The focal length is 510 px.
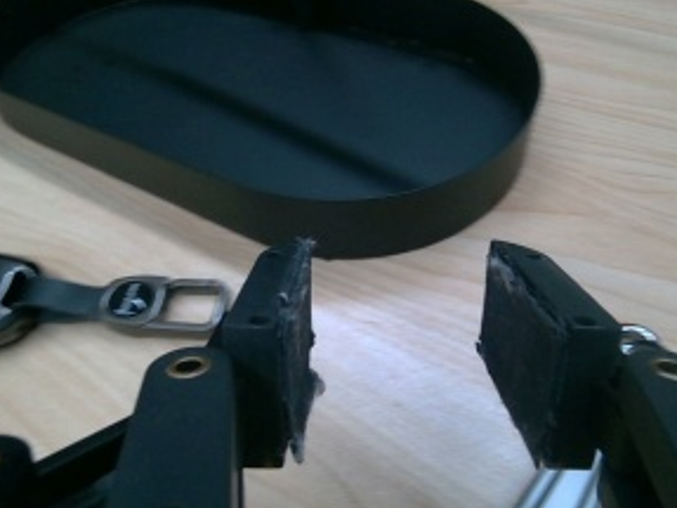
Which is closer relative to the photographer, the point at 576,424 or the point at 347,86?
the point at 576,424

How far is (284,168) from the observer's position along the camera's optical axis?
220 mm

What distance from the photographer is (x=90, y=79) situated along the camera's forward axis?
282 millimetres

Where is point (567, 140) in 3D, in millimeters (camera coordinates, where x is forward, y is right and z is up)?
(220, 100, 49)

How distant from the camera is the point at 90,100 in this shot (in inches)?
10.56

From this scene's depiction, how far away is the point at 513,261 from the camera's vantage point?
0.304ft

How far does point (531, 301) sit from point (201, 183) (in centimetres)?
13.5

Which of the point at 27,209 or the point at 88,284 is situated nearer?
the point at 88,284

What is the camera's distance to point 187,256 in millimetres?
196

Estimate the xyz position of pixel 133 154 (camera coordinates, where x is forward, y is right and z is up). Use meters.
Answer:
(0.199, -0.078, 0.038)

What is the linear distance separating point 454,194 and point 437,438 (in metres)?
0.078

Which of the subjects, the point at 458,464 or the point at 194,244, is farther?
the point at 194,244

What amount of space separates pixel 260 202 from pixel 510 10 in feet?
0.708

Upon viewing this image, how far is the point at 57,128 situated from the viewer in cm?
22.4

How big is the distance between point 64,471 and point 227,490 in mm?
26

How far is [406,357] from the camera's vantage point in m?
0.160

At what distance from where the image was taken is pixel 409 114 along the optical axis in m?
0.236

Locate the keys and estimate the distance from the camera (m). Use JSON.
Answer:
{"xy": [550, 506], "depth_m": 0.122}
